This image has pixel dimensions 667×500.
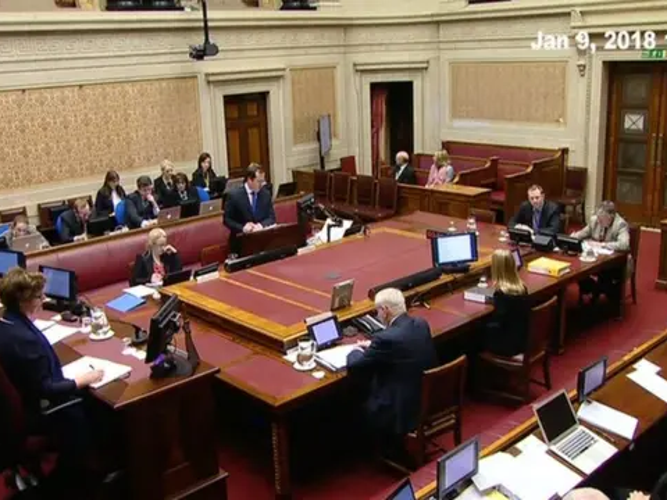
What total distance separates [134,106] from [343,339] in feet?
22.2

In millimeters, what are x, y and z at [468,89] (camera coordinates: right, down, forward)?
(2264, -2686, 12808)

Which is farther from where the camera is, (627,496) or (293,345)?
(293,345)

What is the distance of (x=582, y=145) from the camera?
11.6 meters

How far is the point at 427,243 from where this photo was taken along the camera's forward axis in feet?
24.5

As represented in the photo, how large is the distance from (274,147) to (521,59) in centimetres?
418

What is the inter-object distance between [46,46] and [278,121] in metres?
4.02

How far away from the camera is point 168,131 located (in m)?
11.2

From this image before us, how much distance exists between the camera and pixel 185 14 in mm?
11059

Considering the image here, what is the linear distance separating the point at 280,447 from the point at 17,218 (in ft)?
16.5

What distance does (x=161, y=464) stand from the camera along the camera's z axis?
162 inches

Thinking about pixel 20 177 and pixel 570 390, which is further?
pixel 20 177

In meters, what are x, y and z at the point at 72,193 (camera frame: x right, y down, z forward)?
(-3.55, -0.77, 10.26)

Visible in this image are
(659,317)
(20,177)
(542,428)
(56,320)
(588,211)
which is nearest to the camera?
(542,428)

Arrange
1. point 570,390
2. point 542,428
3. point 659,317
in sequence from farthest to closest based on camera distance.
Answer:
point 659,317 → point 570,390 → point 542,428

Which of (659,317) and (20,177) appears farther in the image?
(20,177)

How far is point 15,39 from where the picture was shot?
370 inches

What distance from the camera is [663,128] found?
1096 cm

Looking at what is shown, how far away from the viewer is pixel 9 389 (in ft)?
12.7

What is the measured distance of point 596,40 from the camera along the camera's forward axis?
436 inches

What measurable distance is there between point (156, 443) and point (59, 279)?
90.2 inches

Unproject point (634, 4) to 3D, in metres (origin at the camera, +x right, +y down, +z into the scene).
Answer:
(4.09, -3.34, 10.50)

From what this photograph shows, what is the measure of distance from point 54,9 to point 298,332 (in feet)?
24.5
